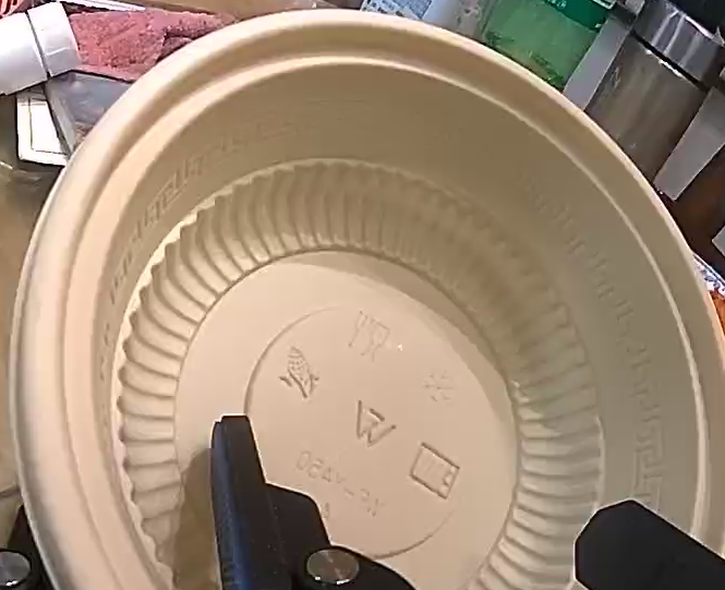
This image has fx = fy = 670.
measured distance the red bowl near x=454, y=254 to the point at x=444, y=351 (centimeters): Not in frame.
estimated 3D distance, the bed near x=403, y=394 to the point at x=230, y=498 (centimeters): Not in the image.
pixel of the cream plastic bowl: x=417, y=227
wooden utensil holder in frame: Nope.
